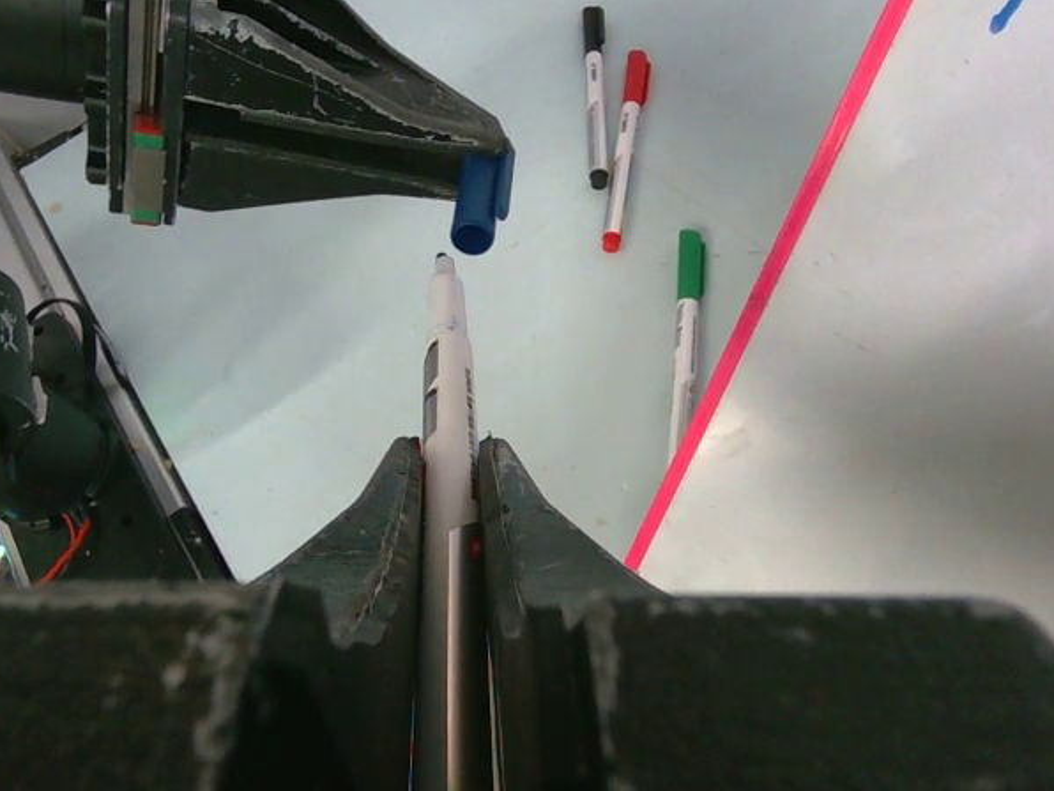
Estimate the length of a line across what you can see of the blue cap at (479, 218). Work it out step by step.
Physical size ≈ 2.8 cm
Endpoints: (474, 253), (490, 155)
Size in pixels = sqrt((490 - 474)^2 + (253 - 155)^2) = 99 px
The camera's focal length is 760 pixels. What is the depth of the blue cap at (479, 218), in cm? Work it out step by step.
Distance = focal length * physical size / size in pixels = 760 * 2.8 / 99 = 21.5 cm
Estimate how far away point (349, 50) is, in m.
0.20
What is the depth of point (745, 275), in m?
0.39
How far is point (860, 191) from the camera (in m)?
0.21
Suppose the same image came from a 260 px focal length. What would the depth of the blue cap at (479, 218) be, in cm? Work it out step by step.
Distance = focal length * physical size / size in pixels = 260 * 2.8 / 99 = 7.4 cm
